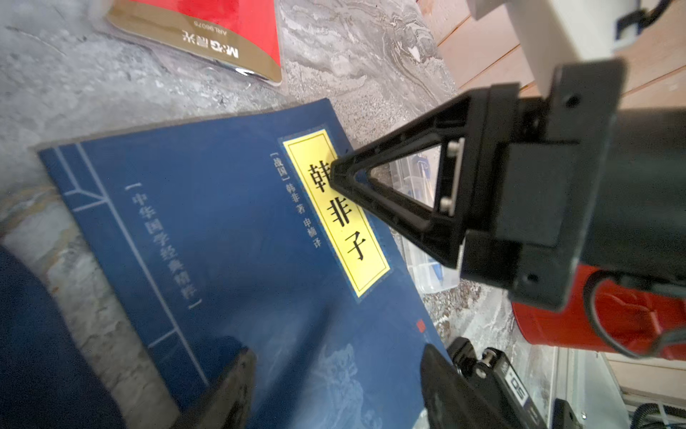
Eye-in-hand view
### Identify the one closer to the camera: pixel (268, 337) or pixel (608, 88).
pixel (608, 88)

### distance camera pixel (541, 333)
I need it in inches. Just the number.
10.1

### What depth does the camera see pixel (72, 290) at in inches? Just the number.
3.2

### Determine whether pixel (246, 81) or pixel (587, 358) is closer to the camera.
pixel (246, 81)

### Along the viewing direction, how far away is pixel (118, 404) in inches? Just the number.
3.2

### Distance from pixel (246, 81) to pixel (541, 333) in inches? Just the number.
13.8

